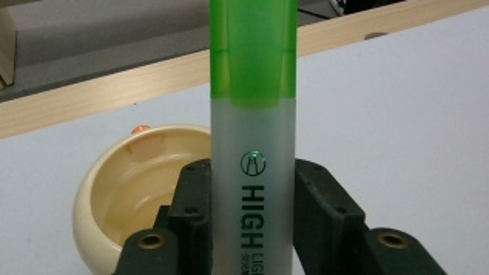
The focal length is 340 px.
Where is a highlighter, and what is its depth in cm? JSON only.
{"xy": [252, 2], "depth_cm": 7.8}
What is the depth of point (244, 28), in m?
0.079
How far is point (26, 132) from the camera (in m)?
0.374
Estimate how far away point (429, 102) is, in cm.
35.3
